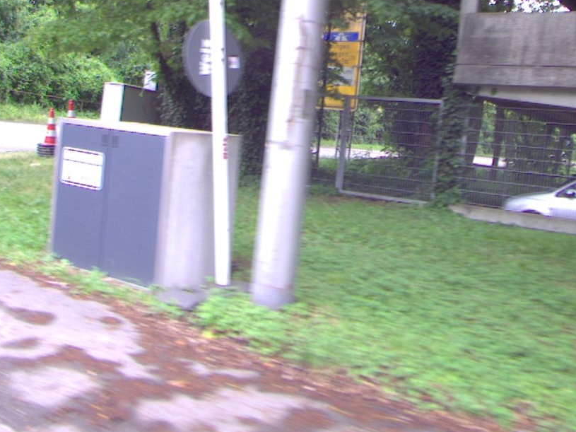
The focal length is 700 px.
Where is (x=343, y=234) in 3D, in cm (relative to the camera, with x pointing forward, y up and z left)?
(876, -21, -71)

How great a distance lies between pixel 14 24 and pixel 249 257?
37277mm

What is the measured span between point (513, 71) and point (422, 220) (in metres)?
2.83

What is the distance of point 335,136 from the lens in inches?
516

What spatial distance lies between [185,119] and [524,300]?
10.0 meters

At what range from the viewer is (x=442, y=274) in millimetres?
6645

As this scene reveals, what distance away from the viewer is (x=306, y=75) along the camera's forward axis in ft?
16.4

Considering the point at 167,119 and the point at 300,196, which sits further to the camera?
the point at 167,119

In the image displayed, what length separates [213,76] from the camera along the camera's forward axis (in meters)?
5.50

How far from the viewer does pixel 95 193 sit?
235 inches

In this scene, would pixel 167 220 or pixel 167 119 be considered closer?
pixel 167 220

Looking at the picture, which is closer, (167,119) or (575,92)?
(575,92)

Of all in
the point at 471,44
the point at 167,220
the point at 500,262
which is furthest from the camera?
the point at 471,44

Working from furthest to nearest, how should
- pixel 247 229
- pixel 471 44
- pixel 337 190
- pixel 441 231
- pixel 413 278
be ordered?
pixel 337 190 → pixel 471 44 → pixel 441 231 → pixel 247 229 → pixel 413 278

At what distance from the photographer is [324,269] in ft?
21.7

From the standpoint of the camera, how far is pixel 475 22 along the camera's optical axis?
452 inches

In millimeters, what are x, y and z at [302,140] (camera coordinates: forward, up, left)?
(5068, 531, -117)

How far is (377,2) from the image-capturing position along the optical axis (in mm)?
9212

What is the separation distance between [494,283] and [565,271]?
4.02ft

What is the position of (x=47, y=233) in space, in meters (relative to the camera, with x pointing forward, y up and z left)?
(7.50, -0.16, 2.47)

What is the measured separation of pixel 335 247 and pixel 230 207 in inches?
92.0

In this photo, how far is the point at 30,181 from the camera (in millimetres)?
10455

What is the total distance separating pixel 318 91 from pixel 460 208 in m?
7.04
